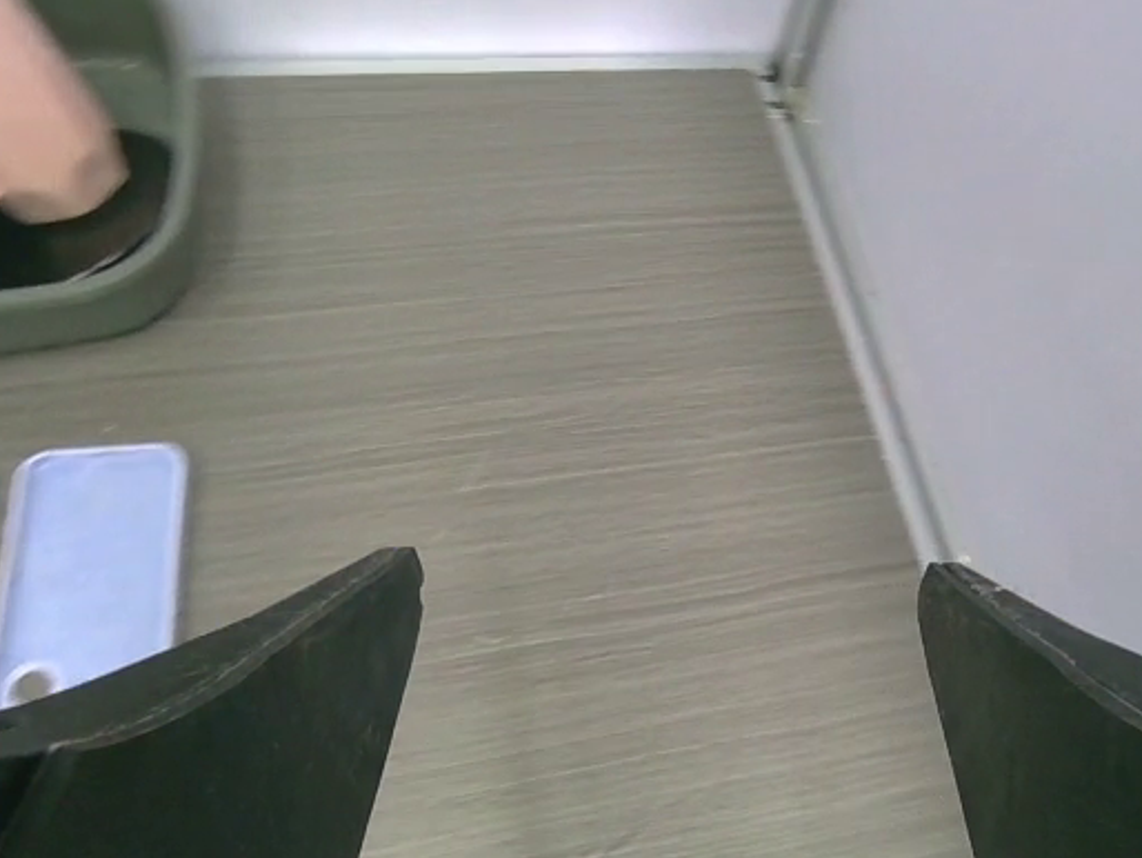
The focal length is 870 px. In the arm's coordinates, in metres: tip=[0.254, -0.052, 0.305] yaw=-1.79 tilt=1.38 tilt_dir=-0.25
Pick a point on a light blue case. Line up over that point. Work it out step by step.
Light blue case: at (92, 543)
Where the gripper would land: (590, 816)
Offset right in the picture ≈ -0.249 m
Offset up in the picture ≈ 0.117 m
Picture right, in the arm's axes = (cos(yaw), sin(yaw)) = (cos(-1.79), sin(-1.79)) = (-0.217, -0.976)
Picture up, in the arm's axes = (-sin(yaw), cos(yaw)) = (0.976, -0.217)
Move = offset right × picture right + offset up × picture up = -0.249 × (-0.217, -0.976) + 0.117 × (0.976, -0.217) = (0.168, 0.218) m
New position = tip + move = (0.254, -0.052) + (0.168, 0.218) = (0.422, 0.166) m
Distance to move = √(0.168² + 0.218²) = 0.275 m
Lined up before the move (within 0.02 m)? 0.275 ≥ 0.02, so no
